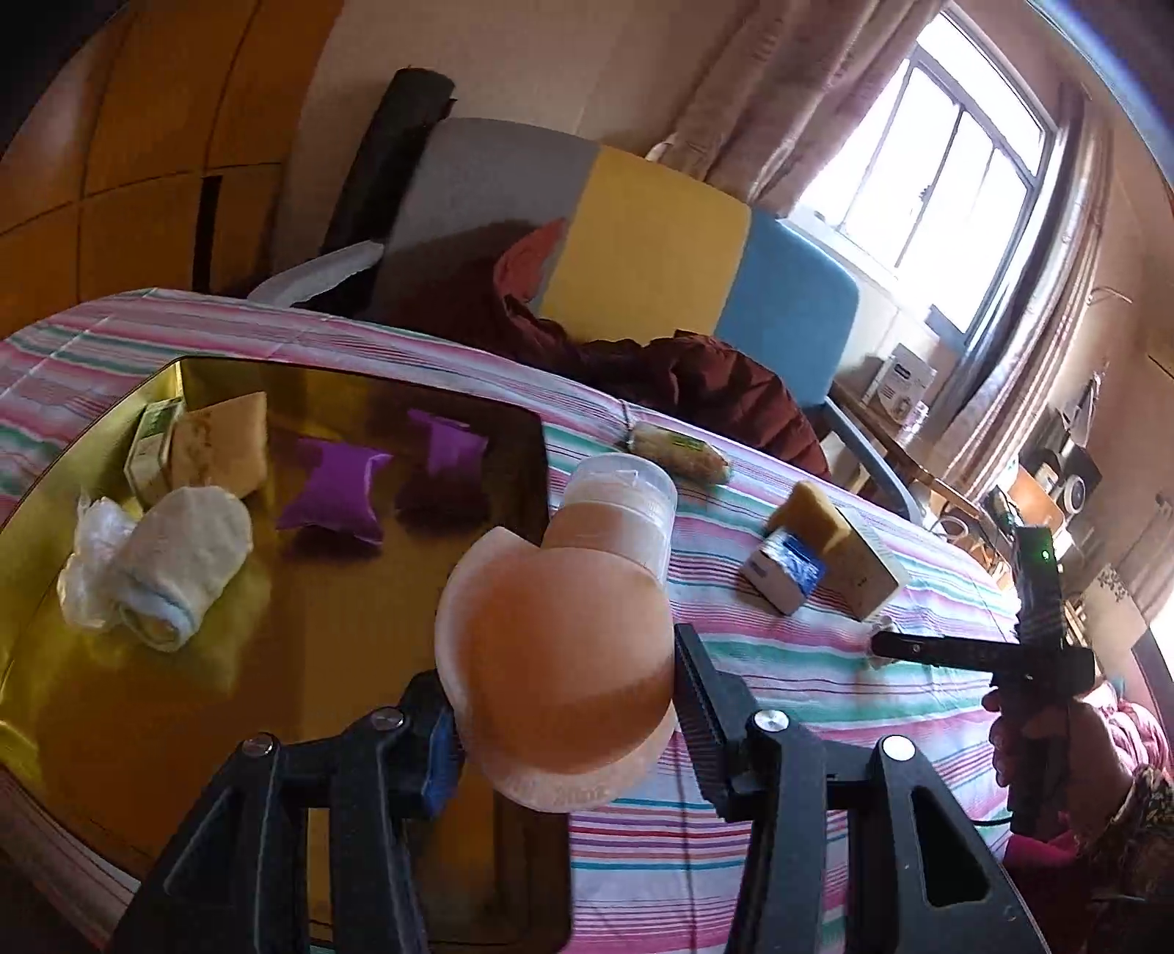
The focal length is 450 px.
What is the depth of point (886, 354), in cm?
124.6
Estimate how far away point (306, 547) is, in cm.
20.5
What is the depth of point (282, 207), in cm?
88.3
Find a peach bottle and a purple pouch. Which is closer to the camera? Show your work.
Peach bottle: pixel (560, 646), depth ≈ 9.1 cm
Purple pouch: pixel (330, 492), depth ≈ 19.5 cm
Compare the depths: 9.1 < 19.5
Closer to the camera: peach bottle
